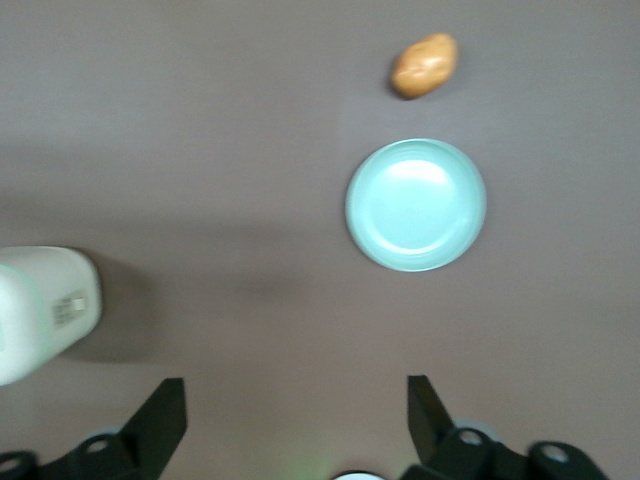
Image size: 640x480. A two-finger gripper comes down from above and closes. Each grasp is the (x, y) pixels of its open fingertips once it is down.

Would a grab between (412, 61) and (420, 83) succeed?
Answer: No

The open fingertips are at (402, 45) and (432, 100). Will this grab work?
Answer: Yes

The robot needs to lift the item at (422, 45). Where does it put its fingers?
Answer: [[410, 40], [435, 97]]

